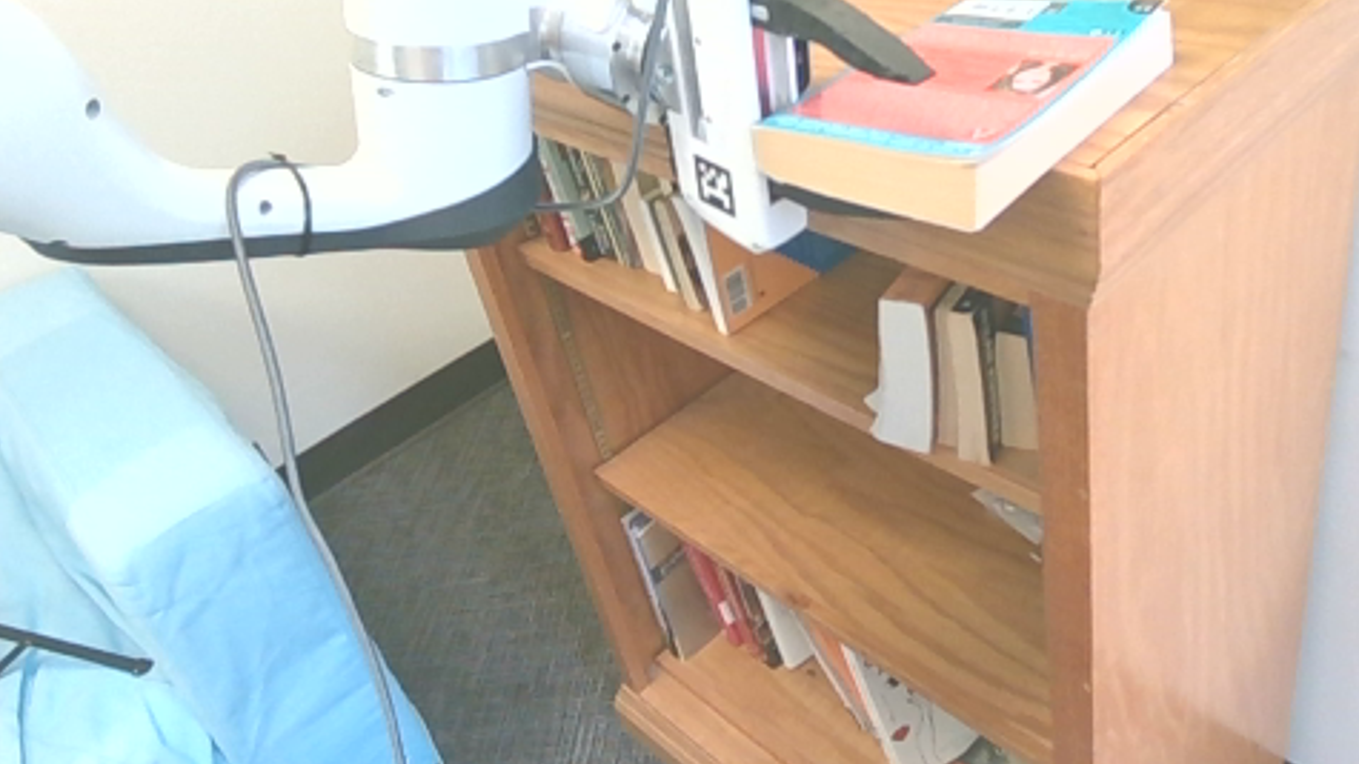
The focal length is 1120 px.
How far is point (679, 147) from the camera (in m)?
0.632
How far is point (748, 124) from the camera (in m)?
0.575
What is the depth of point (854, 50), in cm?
49.9
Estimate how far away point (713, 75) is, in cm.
57.4
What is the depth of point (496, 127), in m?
0.611
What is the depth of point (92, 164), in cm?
49.8
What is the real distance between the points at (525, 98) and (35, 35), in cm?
22.6
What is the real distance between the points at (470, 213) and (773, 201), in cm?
16.9
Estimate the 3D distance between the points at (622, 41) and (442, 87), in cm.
9.7
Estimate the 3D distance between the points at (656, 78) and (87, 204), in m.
0.271
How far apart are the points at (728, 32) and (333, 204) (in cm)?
23.1
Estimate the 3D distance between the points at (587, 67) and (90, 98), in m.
0.230
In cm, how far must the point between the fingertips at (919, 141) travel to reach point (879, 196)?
4.1
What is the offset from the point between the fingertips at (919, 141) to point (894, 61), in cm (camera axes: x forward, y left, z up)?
-2.9, 1.4, 3.1
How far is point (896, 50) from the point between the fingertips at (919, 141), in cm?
4.5
